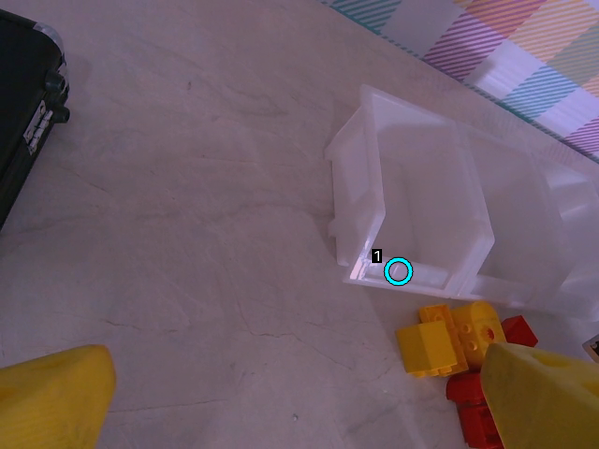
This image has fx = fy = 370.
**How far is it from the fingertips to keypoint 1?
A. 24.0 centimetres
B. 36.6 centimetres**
A.

